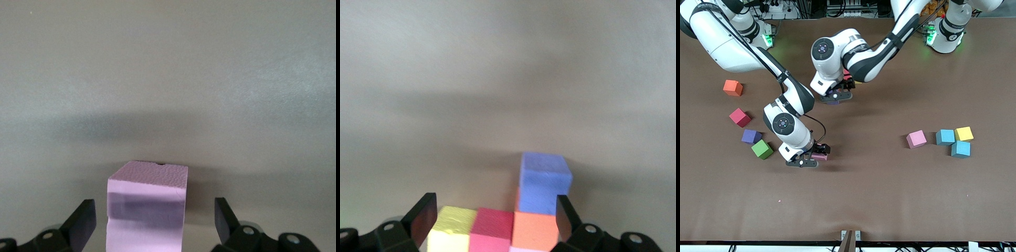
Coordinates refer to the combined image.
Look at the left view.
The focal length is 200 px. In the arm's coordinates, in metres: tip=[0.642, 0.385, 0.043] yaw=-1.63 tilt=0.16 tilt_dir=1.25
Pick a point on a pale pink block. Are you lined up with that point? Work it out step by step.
Pale pink block: at (149, 207)
Going straight down, the gripper lands at: (156, 200)
Error right in the image ≈ -0.001 m
Error up in the image ≈ 0.003 m
Image right, in the arm's axes = (cos(yaw), sin(yaw)) = (cos(-1.63), sin(-1.63)) = (-0.059, -0.998)
Image up, in the arm's axes = (-sin(yaw), cos(yaw)) = (0.998, -0.059)
Move = error right × image right + error up × image up = -0.001 × (-0.059, -0.998) + 0.003 × (0.998, -0.059) = (0.003, 0.001) m
Goal = tip + move = (0.642, 0.385) + (0.003, 0.001) = (0.645, 0.386) m
Distance to move = √(0.003² + 0.001²) = 0.003 m
Lined up (within 0.02 m)? 0.003 < 0.02, so yes
